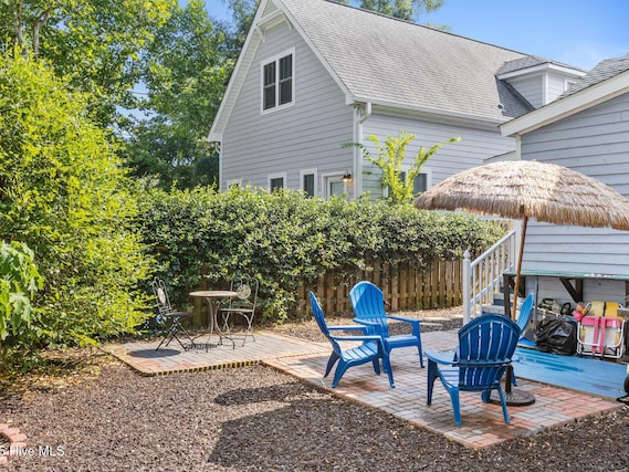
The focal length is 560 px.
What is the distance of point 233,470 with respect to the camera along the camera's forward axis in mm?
3635

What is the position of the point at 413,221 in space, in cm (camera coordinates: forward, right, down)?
(1098, 194, -28)

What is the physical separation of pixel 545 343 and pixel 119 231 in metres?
5.56

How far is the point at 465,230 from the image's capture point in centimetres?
1184

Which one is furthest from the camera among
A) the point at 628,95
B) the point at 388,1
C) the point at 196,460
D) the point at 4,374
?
the point at 388,1

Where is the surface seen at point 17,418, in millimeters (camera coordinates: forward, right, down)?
(4638, -2436, 1495)

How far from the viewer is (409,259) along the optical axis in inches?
433

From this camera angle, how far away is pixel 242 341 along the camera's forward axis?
311 inches

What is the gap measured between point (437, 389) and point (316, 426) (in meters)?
1.60

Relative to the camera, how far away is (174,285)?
27.1 ft

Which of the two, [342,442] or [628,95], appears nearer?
[342,442]

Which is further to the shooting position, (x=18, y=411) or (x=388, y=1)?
(x=388, y=1)

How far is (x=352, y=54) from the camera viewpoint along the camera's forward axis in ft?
44.7

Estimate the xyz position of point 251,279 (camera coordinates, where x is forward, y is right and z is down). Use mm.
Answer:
(8734, -974, 667)

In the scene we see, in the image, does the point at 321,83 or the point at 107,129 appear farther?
the point at 321,83

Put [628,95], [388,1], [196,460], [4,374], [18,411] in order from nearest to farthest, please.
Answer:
1. [196,460]
2. [18,411]
3. [4,374]
4. [628,95]
5. [388,1]

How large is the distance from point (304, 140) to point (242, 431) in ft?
34.5

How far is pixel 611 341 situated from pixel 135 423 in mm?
5667

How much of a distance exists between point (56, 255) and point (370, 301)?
343 centimetres

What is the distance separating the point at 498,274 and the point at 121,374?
240 inches

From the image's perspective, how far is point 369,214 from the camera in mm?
10384

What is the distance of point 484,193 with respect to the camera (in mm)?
4873

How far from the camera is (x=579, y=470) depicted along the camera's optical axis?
3.70 metres
